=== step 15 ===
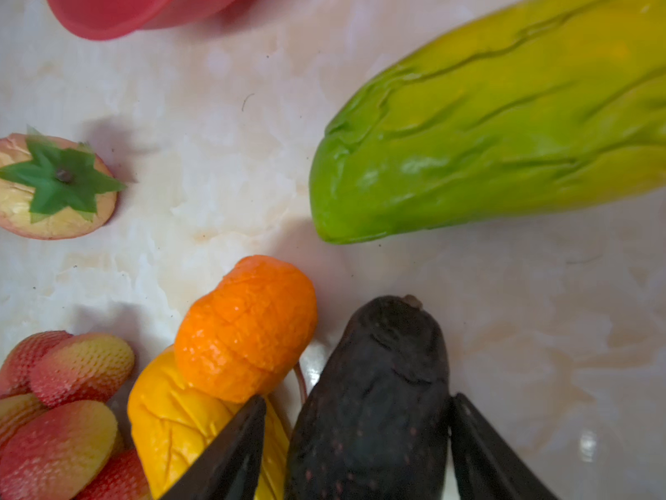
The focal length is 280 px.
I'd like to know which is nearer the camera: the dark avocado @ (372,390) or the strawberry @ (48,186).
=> dark avocado
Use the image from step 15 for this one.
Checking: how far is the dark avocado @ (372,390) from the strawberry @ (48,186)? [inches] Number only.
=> 7.1
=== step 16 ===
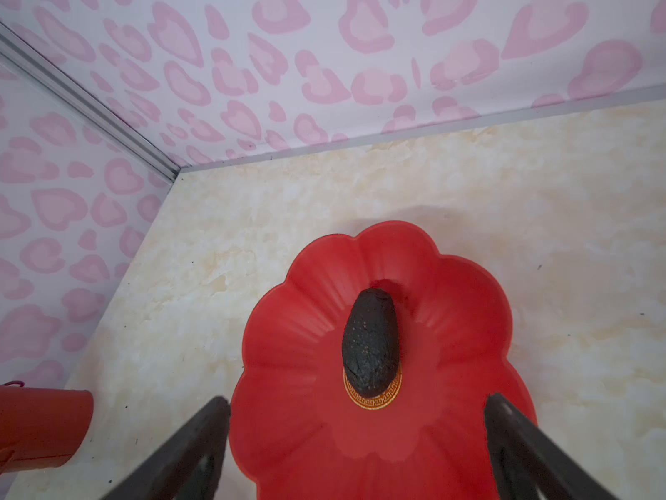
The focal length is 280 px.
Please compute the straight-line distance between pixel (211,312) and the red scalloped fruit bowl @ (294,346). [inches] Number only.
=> 6.7
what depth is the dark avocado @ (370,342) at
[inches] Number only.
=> 9.1
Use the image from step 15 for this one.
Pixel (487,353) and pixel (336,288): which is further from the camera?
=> pixel (336,288)
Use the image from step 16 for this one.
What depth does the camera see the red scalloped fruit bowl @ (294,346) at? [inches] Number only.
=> 11.8
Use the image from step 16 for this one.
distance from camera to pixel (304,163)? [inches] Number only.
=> 17.9
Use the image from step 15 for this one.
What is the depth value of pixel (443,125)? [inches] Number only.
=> 2.6
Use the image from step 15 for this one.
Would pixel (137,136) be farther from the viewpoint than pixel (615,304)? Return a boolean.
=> True
